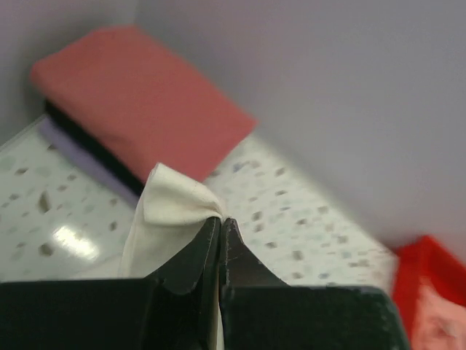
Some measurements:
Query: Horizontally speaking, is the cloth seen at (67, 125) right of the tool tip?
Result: No
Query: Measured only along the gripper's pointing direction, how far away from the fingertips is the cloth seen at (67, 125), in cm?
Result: 25.6 cm
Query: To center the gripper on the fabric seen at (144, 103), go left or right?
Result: Left
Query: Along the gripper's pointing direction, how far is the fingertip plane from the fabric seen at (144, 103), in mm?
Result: 284 mm
